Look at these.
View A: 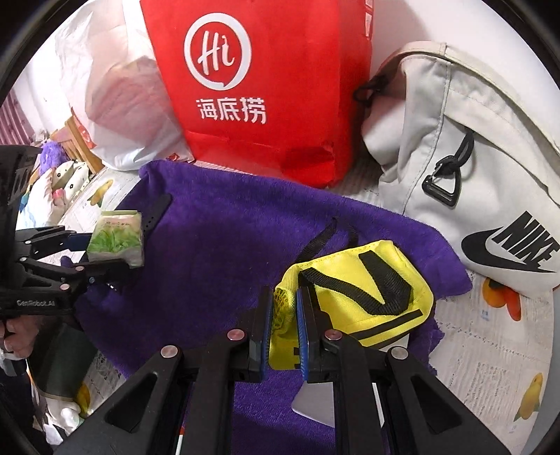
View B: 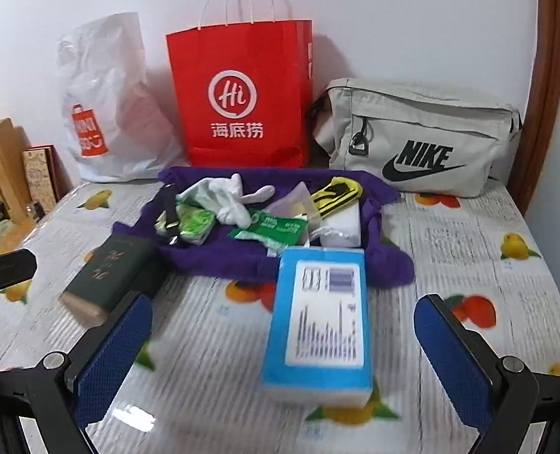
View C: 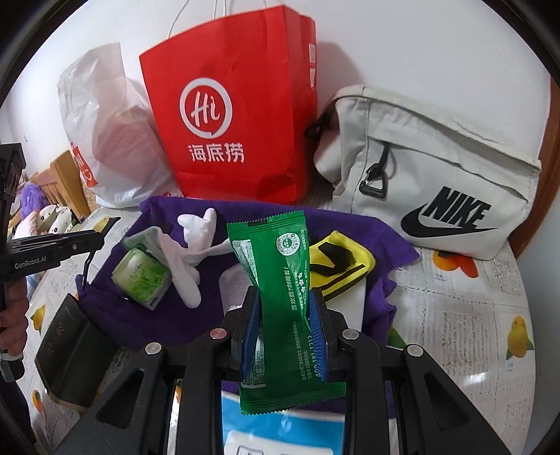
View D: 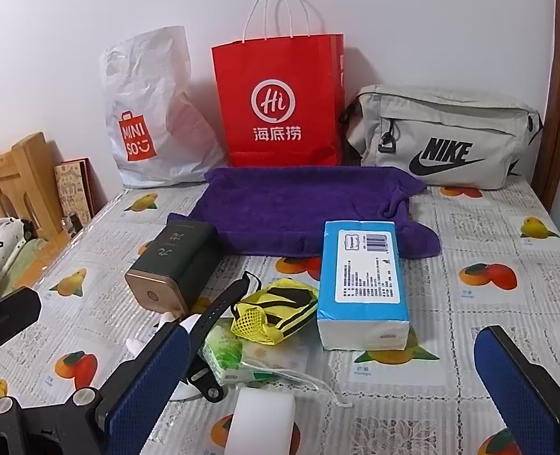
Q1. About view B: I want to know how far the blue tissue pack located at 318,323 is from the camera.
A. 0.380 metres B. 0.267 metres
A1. B.

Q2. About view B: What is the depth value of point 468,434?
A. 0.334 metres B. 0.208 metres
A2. B.

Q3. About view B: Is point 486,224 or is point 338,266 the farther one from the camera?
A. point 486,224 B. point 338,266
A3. A.

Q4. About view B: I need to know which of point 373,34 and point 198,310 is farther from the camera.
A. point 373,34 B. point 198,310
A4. A.

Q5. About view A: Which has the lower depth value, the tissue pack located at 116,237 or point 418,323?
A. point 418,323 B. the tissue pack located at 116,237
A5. A.

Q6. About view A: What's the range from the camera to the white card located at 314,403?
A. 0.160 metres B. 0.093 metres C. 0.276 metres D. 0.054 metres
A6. B.

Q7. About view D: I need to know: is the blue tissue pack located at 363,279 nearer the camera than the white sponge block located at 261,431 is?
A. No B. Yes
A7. A.

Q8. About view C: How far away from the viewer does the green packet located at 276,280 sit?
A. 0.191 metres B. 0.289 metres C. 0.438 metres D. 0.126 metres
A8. D.

